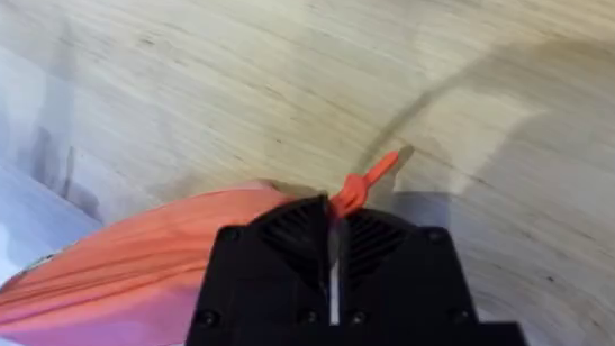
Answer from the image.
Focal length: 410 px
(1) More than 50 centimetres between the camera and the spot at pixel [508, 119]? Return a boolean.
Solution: False
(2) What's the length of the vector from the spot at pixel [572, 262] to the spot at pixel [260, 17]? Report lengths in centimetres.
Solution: 21.6 centimetres
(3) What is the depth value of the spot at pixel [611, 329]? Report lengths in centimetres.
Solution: 19.0 centimetres
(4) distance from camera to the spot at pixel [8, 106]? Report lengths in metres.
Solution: 0.356 metres
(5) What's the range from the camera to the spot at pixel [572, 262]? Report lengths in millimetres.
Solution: 193 millimetres
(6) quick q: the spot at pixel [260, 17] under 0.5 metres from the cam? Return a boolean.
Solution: True
